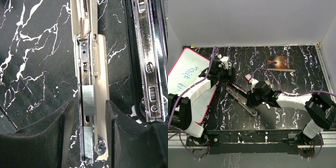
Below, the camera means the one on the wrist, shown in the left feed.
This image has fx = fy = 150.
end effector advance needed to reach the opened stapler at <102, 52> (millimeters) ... 56
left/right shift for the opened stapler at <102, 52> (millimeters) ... right: 15
